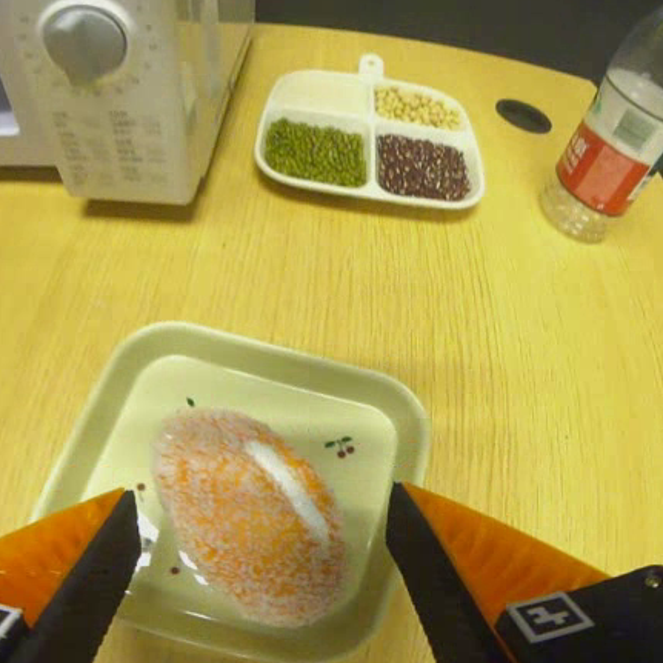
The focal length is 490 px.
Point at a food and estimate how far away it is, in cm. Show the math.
Location: (311, 149)
Edges: (263, 143), (364, 162)
Size in the image = √((364 − 263)² + (162 − 143)²) = 103 px
Actual size ≈ 7.3 cm
Distance = focal length × actual size ÷ size in the image = 490 × 7.3 ÷ 103 = 34.7 cm
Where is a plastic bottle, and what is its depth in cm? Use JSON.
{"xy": [653, 108], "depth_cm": 19.3}
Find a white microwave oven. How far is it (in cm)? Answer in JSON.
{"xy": [3, 23], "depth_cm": 19.1}
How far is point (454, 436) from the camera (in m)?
0.221
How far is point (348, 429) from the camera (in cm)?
22.4
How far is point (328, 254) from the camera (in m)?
0.286
